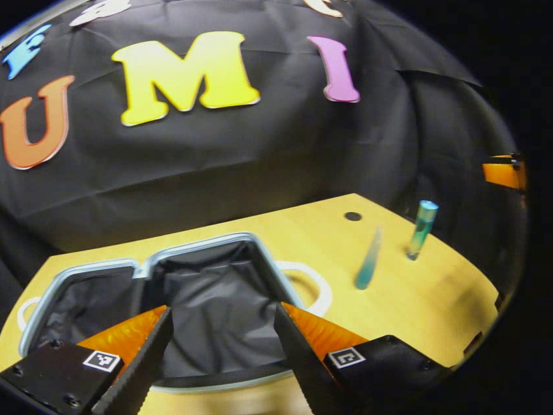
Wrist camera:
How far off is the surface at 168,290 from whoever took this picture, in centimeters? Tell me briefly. The surface at 168,290 is at a depth of 30.3 cm.
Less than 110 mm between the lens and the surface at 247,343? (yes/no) No
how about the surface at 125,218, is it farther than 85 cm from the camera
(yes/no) No
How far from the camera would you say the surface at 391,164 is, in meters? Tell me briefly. The surface at 391,164 appears at a camera distance of 0.703 m.
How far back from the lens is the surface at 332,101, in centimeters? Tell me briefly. The estimated depth of the surface at 332,101 from the camera is 55.7 cm.
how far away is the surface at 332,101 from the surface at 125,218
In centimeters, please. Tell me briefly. From the surface at 125,218 to the surface at 332,101 it is 71.3 cm.
